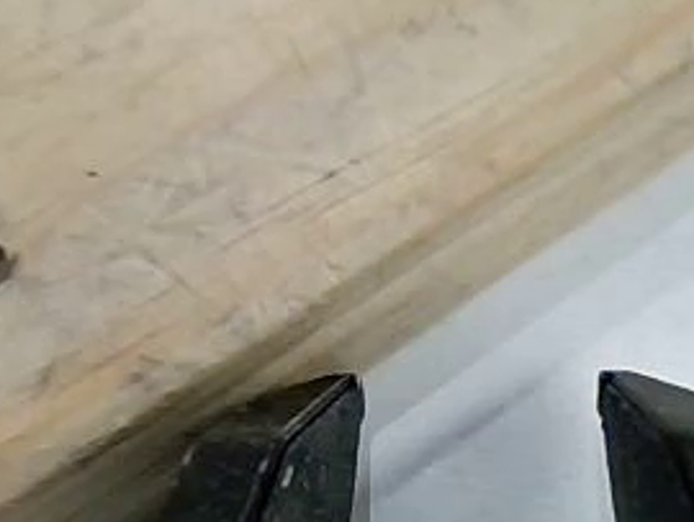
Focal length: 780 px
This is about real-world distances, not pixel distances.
The estimated distance from point (24, 286) to point (26, 186) is one centimetre.
The camera sees point (258, 158) at a depth of nine centimetres.
Point (553, 484) appears at a camera distance of ten centimetres.
In the real scene, point (70, 145) and point (469, 29) are separated by five centimetres, point to point.
